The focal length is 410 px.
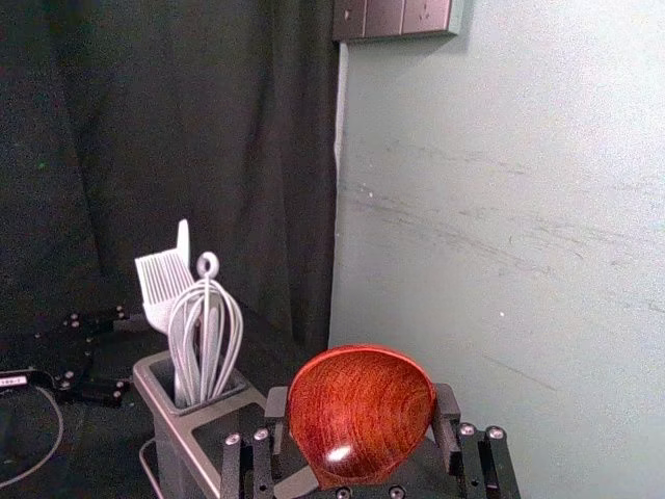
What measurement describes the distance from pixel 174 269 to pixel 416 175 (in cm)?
59.5

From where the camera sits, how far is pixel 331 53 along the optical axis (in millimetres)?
828

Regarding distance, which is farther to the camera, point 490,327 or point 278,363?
point 490,327

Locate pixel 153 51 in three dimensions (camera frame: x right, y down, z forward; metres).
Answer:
(-0.309, -0.345, 0.702)

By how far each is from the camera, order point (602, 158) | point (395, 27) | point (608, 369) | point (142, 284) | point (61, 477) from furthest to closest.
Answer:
point (395, 27)
point (608, 369)
point (602, 158)
point (61, 477)
point (142, 284)

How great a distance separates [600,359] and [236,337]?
58.2 centimetres

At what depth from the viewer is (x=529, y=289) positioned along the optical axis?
66.2 centimetres

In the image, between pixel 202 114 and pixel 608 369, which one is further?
pixel 202 114

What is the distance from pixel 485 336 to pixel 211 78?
693 mm

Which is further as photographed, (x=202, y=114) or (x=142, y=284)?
(x=202, y=114)

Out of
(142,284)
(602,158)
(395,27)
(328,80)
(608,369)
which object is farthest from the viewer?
(328,80)

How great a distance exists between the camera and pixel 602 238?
0.573 metres

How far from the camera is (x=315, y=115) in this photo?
2.816ft

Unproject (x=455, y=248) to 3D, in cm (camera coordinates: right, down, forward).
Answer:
(22.6, -0.3, 74.8)

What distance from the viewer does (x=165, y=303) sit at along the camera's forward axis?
269mm

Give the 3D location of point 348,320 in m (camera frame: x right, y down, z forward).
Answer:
(0.041, 0.171, 0.995)

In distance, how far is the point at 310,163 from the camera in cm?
88.8

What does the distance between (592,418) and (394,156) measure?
557 mm

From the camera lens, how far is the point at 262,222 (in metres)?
0.918

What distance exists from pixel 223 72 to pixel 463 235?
0.539 meters

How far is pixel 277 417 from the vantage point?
0.141m

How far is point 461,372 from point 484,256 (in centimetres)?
23.8

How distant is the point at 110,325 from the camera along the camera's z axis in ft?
1.405
